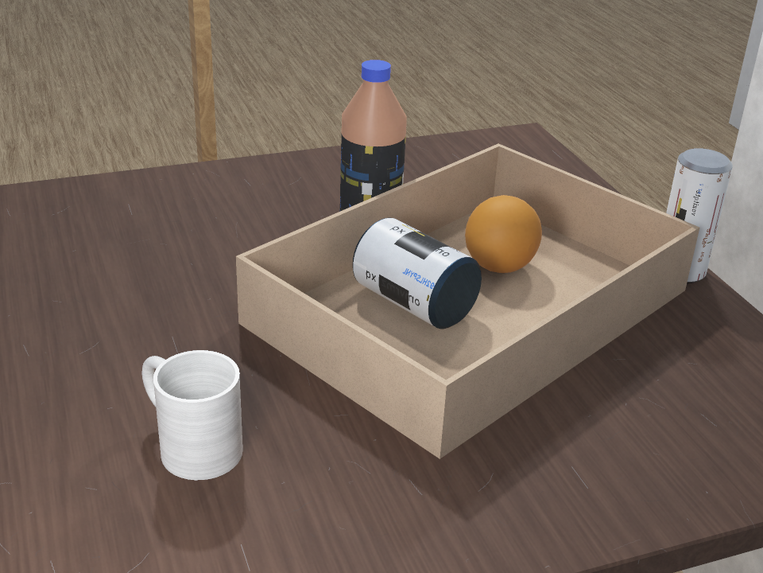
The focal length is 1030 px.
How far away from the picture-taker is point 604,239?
111.6 centimetres

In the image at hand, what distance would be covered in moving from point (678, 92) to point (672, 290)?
3123 millimetres

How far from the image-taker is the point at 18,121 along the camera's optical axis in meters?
3.499

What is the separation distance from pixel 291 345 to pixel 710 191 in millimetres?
441

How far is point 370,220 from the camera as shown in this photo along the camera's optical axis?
1.062 metres

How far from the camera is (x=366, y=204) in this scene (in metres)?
1.047

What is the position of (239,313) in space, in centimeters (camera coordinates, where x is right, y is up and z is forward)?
(-13.5, -2.6, 98.1)

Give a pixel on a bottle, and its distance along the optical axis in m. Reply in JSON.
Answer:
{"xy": [372, 138], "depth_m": 1.070}

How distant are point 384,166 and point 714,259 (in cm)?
80.7

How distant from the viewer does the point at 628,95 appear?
391.9 centimetres

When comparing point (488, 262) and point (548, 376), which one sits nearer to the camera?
point (548, 376)

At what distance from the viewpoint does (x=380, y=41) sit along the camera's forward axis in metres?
4.316

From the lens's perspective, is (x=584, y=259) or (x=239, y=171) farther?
(x=239, y=171)

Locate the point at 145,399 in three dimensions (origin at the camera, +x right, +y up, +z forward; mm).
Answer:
(-203, -97, 887)

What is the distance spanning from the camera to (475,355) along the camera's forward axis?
956mm

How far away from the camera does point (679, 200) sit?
1039mm

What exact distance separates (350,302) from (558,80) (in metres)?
3.185

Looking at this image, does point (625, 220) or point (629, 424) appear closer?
point (629, 424)
